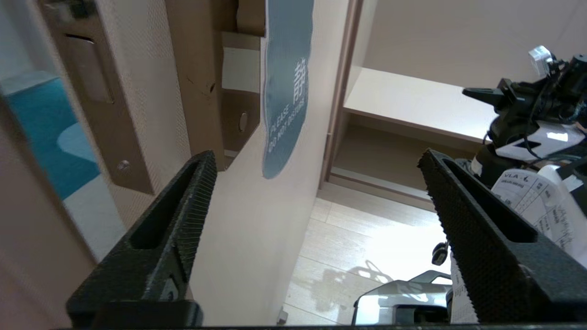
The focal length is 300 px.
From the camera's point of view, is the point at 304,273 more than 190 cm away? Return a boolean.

false

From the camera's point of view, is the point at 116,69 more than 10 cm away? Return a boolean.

true

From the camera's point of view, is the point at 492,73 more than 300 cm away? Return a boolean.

false

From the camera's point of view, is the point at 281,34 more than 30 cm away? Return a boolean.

false

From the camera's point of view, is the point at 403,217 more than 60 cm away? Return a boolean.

true

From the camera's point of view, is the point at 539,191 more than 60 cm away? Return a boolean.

false

